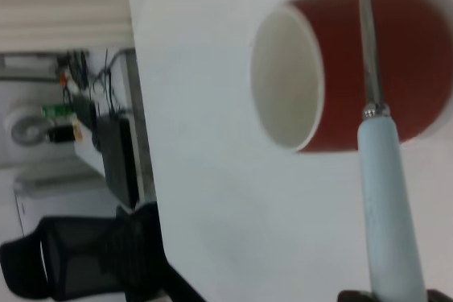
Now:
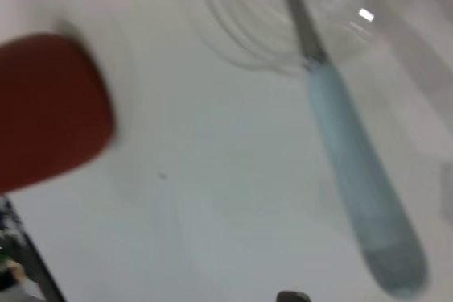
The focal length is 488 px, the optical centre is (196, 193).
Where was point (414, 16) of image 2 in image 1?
out of view
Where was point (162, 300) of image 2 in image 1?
[341, 284]
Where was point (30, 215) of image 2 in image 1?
[166, 110]
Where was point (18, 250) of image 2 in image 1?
[92, 116]
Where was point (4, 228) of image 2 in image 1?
[86, 88]
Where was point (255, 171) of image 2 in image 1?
out of view
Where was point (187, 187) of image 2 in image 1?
out of view
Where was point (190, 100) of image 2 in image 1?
out of view
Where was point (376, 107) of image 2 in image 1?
out of view
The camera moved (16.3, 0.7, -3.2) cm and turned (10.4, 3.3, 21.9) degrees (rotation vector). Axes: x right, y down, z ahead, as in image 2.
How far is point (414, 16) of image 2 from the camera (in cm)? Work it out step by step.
Match in image 1: out of view, so can't triangulate
Estimated depth ≈ 13.1 cm
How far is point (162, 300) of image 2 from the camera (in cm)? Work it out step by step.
Match in image 1: (341, 284)
Lens distortion: small
With the camera's turn undone = (341, 284) rotated by (-10.4, -3.3, -21.9) degrees = (357, 317)
Shift in x = 357 - 162 = 195 px
Pixels from centre = 357 - 196 = 161 px
Depth = (focal length · move right - pixels from centre · move ahead) / shift = (488 · 16.3 - 161 · (-3.2)) / 195 = (7954.4 - (-515.2)) / 195 = 8469.6 / 195 = 43.4 cm
